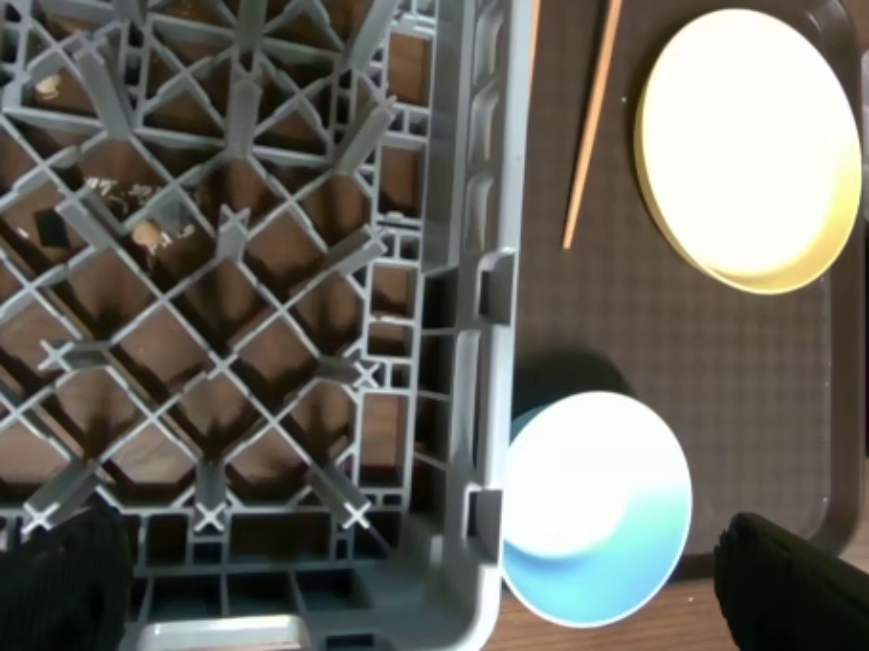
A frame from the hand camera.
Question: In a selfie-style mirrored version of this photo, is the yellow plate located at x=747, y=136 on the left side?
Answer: Yes.

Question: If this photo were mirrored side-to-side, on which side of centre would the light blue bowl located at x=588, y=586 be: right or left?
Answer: Left.

